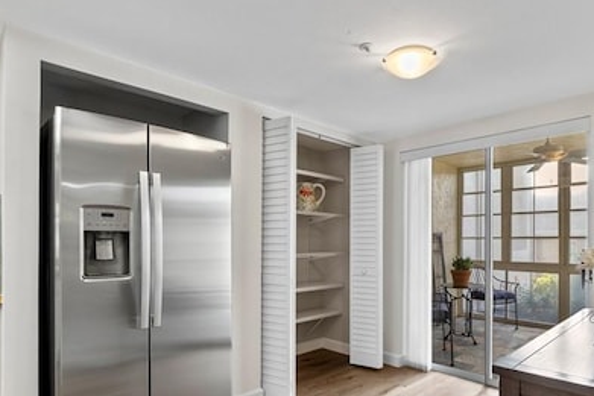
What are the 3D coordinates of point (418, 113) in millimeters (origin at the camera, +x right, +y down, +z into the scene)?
(1030, -692, 3300)

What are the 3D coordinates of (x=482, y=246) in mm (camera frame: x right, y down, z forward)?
(1650, 435, 3332)

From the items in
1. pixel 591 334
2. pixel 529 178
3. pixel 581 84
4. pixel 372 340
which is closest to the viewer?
pixel 591 334

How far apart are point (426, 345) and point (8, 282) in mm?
3260

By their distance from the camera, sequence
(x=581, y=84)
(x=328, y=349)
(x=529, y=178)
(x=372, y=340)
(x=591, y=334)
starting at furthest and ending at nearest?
1. (x=328, y=349)
2. (x=372, y=340)
3. (x=529, y=178)
4. (x=581, y=84)
5. (x=591, y=334)

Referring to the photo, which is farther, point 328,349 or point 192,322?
point 328,349

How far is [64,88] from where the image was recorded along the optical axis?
2987 mm

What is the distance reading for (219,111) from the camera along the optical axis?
3017mm

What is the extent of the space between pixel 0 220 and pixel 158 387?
48.4 inches

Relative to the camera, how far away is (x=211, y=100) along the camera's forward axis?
2.96m

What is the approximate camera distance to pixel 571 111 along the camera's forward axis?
9.16ft

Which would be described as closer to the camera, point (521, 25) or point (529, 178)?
point (521, 25)

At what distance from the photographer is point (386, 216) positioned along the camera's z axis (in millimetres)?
4060

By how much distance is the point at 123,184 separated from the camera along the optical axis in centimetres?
239

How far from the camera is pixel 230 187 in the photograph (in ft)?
9.40

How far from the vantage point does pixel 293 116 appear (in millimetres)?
3315

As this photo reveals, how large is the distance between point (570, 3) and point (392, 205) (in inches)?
97.8

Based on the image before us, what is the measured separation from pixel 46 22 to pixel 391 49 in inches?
67.7

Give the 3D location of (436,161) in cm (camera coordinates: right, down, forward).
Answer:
(138, -34, 381)

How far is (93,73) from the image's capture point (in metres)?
2.46

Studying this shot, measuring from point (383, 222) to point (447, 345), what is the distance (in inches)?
53.8

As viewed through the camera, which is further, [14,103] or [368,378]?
[368,378]

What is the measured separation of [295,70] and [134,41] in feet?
2.94
